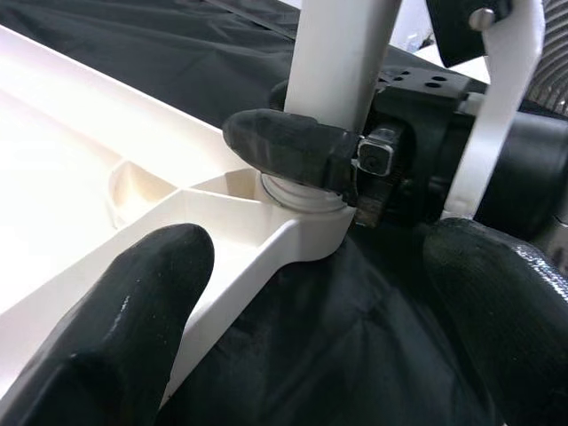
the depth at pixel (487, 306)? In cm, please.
7.1
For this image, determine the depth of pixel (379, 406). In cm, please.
16.7
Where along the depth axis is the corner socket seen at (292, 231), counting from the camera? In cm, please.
18.1
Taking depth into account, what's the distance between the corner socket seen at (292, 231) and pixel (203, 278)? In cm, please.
9.0
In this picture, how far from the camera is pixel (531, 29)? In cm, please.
9.0
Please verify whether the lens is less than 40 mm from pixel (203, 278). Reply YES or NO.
NO
